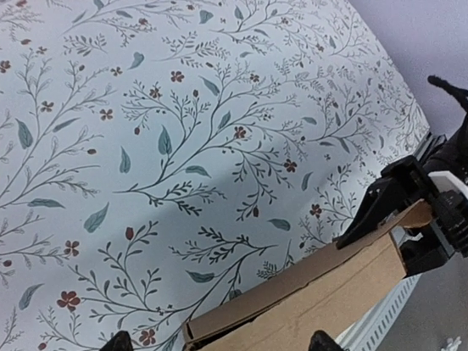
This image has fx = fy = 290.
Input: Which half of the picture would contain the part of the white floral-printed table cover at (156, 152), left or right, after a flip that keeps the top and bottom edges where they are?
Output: Right.
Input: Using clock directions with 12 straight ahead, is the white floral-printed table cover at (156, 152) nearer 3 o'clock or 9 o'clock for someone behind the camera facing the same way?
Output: 9 o'clock.
